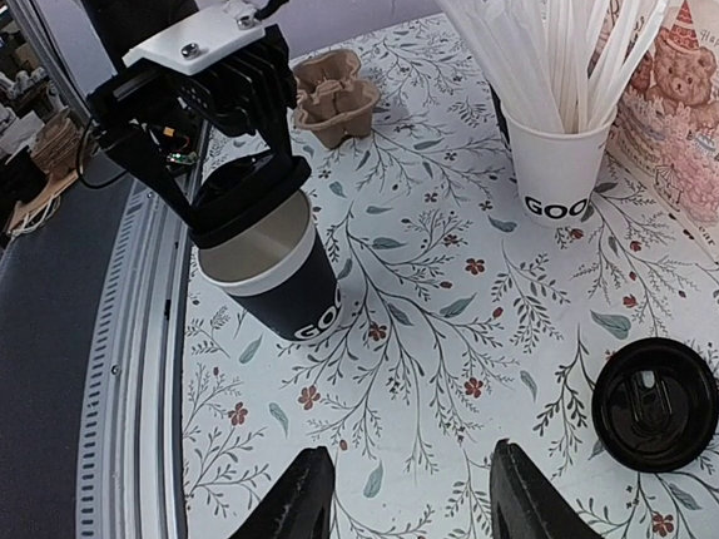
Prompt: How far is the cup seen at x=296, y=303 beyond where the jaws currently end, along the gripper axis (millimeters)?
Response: 176 mm ahead.

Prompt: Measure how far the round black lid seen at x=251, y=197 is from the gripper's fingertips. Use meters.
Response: It's 0.174 m.

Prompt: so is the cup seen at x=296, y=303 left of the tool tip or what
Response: Yes

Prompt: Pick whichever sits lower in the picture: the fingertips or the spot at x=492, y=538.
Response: In the picture, the spot at x=492, y=538 appears lower than the fingertips.

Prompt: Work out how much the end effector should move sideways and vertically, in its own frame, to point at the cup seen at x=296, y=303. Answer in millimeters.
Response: The gripper should go 73 mm left and 67 mm down.

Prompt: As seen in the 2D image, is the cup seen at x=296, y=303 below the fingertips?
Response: No.

